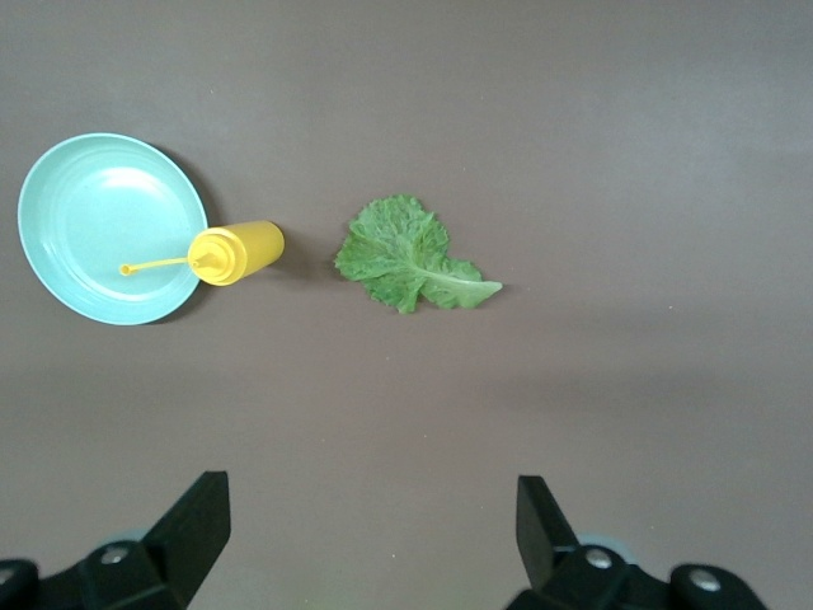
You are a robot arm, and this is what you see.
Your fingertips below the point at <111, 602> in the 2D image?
no

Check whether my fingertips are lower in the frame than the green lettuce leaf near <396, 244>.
yes

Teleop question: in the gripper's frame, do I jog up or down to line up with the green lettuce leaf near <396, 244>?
up

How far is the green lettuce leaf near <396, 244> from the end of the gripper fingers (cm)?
37.8 centimeters

